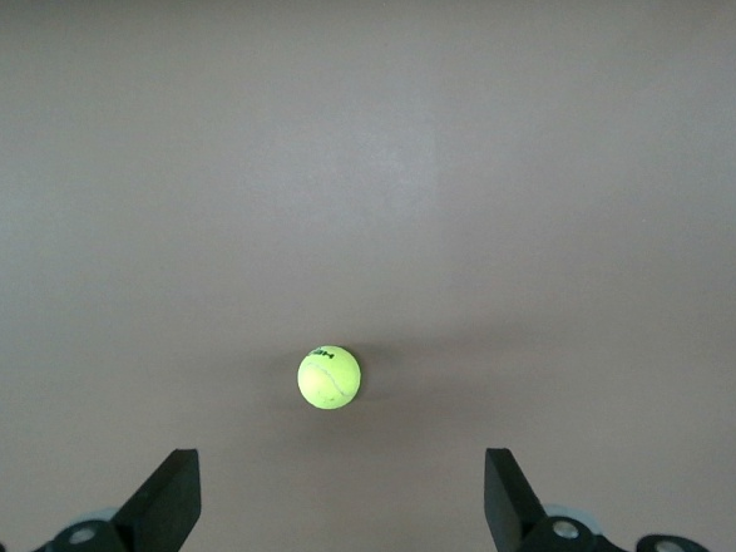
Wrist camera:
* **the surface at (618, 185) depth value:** 53.4 centimetres
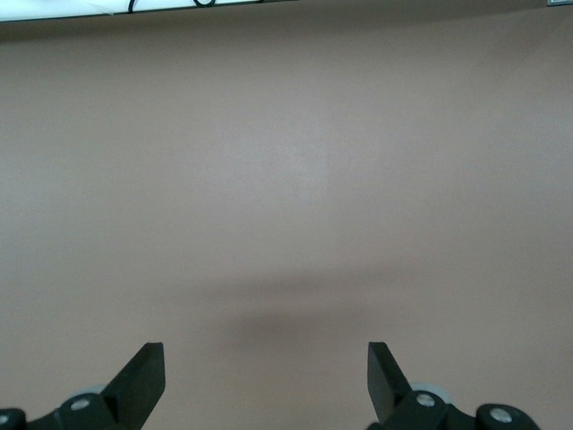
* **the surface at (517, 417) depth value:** 9.3 centimetres
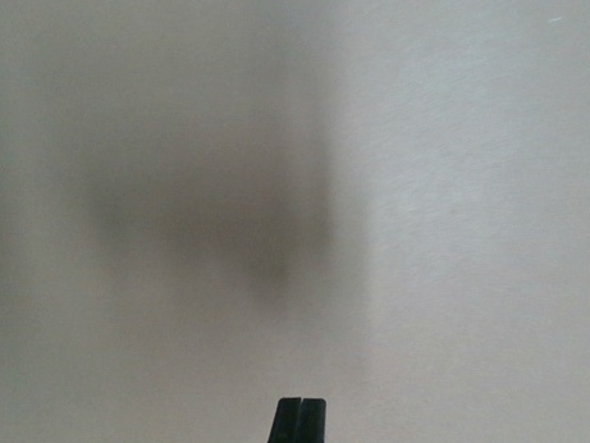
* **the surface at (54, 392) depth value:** 26.7 centimetres
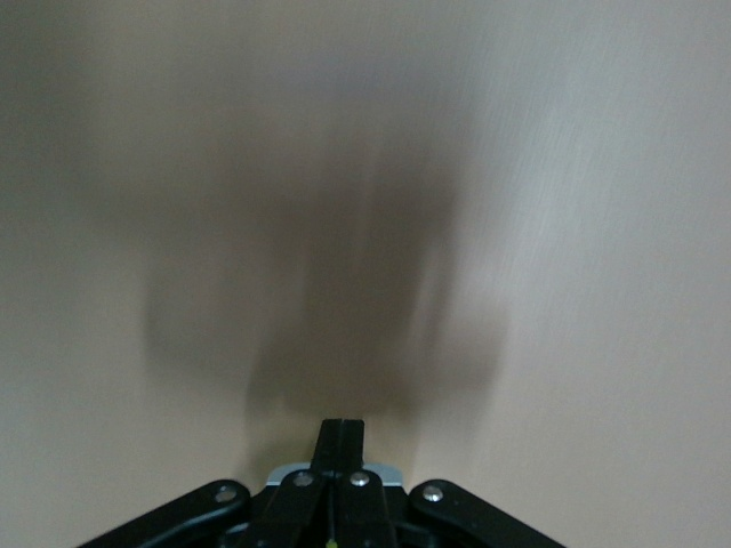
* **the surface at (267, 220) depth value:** 13.8 centimetres
